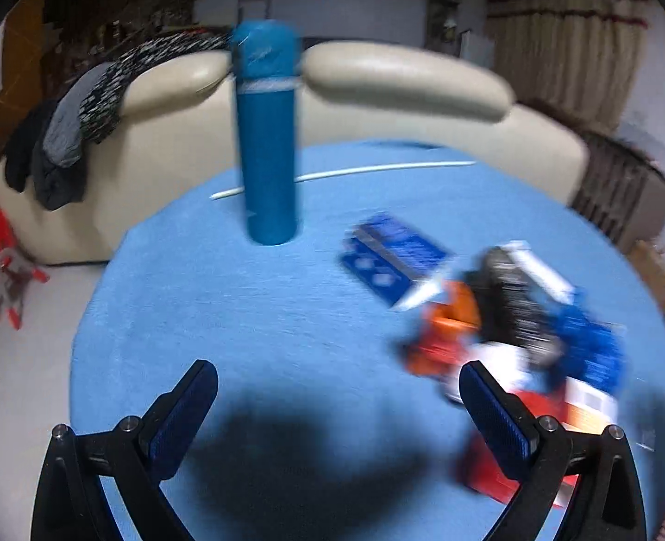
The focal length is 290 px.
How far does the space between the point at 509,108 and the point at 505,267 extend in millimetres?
598

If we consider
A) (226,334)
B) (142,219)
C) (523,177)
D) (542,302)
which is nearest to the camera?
(226,334)

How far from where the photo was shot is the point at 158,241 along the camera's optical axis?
30.9 cm

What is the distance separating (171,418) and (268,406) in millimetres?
120

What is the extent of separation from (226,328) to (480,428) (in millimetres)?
200

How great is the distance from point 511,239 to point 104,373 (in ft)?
1.661

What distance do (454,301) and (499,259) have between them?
9.6cm

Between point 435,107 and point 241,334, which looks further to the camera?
point 435,107

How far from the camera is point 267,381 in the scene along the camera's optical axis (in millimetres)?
190

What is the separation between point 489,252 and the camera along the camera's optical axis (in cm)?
22.9

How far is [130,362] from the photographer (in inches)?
7.26

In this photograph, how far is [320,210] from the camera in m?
0.371

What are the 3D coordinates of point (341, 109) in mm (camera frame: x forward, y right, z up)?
(582, 21, 372)

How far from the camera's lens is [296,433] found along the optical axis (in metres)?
0.162

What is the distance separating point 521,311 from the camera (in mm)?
196

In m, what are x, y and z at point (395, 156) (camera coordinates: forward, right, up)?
(0.556, 0.132, 0.241)

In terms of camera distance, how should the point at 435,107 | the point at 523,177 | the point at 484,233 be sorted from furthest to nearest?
the point at 523,177
the point at 435,107
the point at 484,233

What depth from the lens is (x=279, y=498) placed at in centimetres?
12.7

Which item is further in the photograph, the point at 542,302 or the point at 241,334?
the point at 542,302

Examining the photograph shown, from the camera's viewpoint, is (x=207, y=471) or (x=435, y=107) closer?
(x=207, y=471)

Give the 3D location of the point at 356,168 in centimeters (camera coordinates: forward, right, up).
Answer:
(48.3, 4.3, 18.2)

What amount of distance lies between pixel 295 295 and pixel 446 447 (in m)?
0.178

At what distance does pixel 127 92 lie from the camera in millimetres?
469
